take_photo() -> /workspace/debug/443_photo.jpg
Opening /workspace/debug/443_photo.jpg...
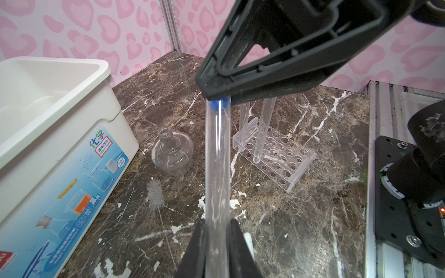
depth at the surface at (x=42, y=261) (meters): 0.193
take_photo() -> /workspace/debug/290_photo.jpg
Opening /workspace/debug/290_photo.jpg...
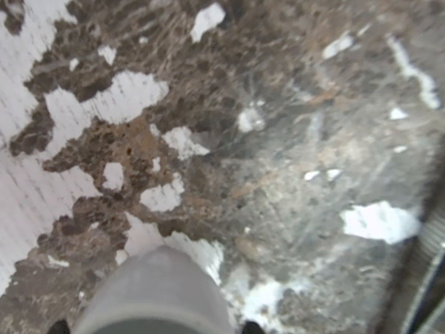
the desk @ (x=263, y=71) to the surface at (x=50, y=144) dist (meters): 0.071
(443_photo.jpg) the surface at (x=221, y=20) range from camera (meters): 0.561
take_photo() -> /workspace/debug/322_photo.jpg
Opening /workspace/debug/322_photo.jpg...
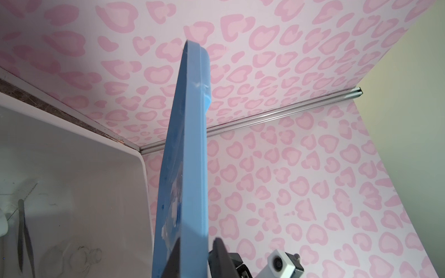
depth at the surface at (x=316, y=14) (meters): 0.453
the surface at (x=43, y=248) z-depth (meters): 0.293
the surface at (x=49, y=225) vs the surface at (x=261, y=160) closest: surface at (x=49, y=225)
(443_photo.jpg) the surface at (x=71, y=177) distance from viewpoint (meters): 0.210
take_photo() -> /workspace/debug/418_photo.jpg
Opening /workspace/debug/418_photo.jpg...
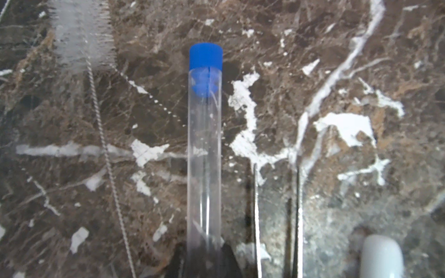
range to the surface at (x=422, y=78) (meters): 0.116
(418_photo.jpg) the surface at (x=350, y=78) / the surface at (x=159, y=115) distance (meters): 0.096
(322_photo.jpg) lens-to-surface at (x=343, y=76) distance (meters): 0.753
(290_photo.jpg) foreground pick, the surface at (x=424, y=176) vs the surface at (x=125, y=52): surface at (x=125, y=52)
